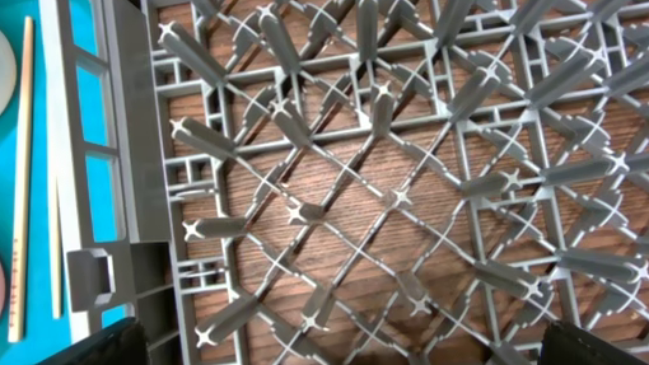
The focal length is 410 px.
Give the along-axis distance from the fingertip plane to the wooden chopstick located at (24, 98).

Still 232 millimeters.

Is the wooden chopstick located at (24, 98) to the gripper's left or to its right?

Looks like left.

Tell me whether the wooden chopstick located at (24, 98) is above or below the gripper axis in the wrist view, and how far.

Nudge it 7 millimeters up.

